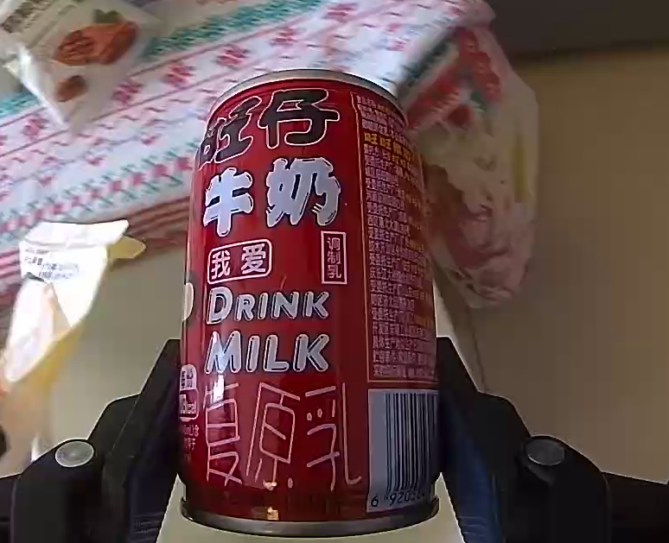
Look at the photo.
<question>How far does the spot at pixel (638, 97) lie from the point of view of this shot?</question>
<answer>Roughly 567 millimeters.</answer>
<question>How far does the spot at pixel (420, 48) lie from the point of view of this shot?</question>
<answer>Roughly 213 millimeters.</answer>
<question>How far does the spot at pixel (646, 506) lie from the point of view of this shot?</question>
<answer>Roughly 72 millimeters.</answer>
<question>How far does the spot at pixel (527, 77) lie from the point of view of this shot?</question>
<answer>Roughly 576 millimeters.</answer>
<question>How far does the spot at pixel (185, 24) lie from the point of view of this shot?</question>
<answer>Roughly 253 millimeters.</answer>
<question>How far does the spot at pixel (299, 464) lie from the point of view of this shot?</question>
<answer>Roughly 81 millimeters.</answer>
